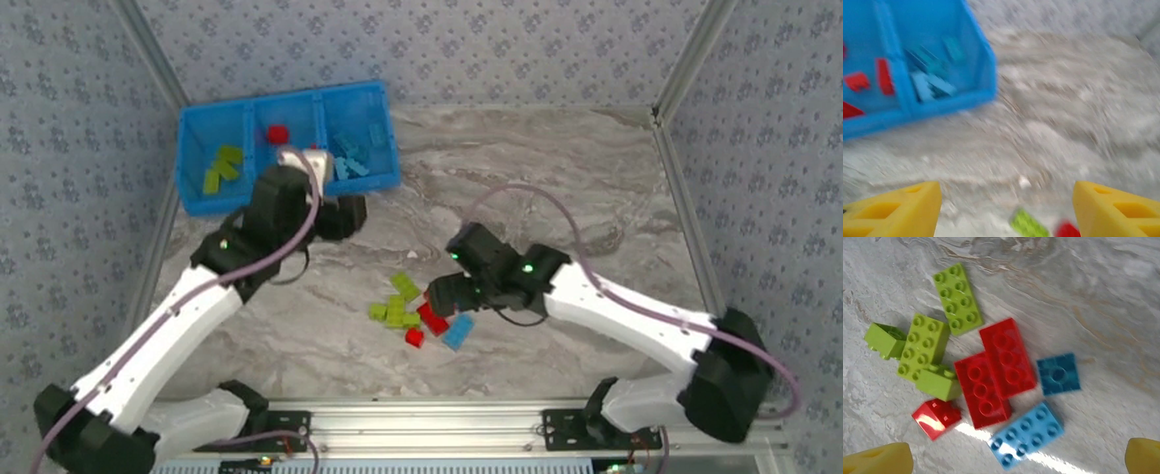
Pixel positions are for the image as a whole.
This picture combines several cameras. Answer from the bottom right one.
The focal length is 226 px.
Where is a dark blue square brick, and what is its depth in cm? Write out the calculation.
Location: (1058, 373)
Endpoints: (1040, 378), (1077, 370)
Span in pixels = sqrt((1077 - 1040)^2 + (378 - 370)^2) = 38 px
Actual span: about 3.0 cm
Distance = focal length * actual span / span in pixels = 226 * 3.0 / 38 = 17.8 cm
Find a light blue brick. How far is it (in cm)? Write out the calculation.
Location: (1027, 435)
Endpoints: (995, 456), (1055, 415)
Span in pixels = sqrt((1055 - 995)^2 + (456 - 415)^2) = 73 px
Actual span: about 6.4 cm
Distance = focal length * actual span / span in pixels = 226 * 6.4 / 73 = 19.8 cm
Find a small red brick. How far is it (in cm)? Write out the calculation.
Location: (936, 417)
Endpoints: (926, 401), (949, 429)
Span in pixels = sqrt((949 - 926)^2 + (429 - 401)^2) = 36 px
Actual span: about 3.2 cm
Distance = focal length * actual span / span in pixels = 226 * 3.2 / 36 = 20.1 cm
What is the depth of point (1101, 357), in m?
0.198
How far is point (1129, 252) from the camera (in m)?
0.192
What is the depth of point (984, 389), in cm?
20.0
